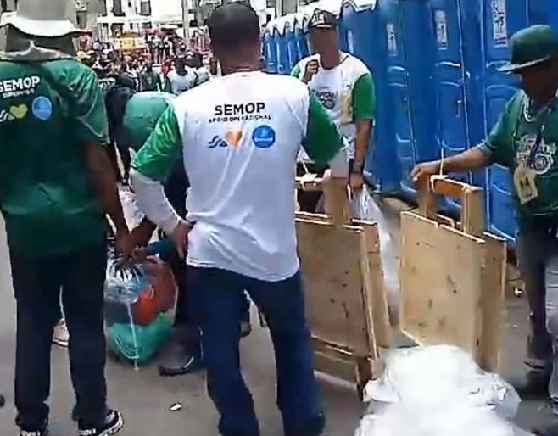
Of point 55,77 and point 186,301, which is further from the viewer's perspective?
point 186,301

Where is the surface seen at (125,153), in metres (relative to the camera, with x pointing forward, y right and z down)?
(5.08, -0.80, -0.33)

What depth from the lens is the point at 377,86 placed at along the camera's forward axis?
10277mm

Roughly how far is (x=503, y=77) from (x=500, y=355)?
2.28 metres

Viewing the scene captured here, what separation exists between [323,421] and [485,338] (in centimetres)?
76

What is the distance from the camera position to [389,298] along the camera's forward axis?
517 centimetres

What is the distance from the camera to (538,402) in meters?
4.38

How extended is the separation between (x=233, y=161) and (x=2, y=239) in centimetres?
663

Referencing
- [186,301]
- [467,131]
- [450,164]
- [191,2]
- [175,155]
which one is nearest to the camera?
[175,155]

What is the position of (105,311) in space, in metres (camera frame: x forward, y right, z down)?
(5.34, -0.95, 0.51)

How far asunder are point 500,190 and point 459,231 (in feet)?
9.31

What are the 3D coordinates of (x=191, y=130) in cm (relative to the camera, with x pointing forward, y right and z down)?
(352, -32, -32)

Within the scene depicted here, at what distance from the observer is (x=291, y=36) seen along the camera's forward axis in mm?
16771

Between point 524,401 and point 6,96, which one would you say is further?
point 524,401

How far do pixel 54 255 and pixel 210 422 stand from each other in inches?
45.2

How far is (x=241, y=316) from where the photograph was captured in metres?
3.93

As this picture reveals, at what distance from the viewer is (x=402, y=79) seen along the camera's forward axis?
9.38m

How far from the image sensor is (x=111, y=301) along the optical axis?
17.3 feet

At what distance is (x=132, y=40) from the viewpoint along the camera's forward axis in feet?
155

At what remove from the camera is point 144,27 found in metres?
59.3

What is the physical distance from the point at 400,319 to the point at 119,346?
1620mm

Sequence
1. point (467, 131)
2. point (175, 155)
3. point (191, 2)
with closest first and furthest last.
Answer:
point (175, 155) < point (467, 131) < point (191, 2)

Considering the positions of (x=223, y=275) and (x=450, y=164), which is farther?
(x=450, y=164)
